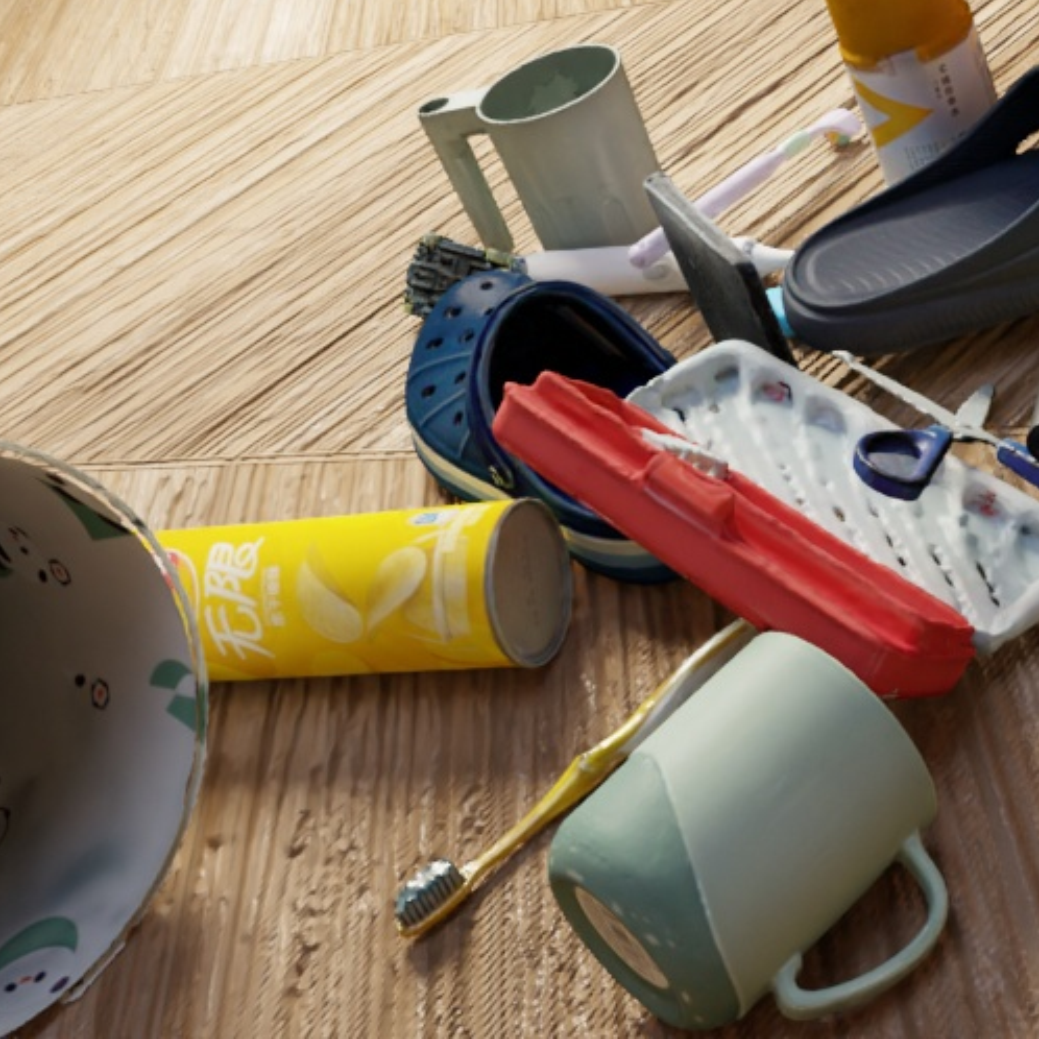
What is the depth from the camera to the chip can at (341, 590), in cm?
81.7
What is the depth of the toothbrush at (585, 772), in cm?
71.9
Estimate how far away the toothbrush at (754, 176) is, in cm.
102.4
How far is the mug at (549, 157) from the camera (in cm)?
106.3
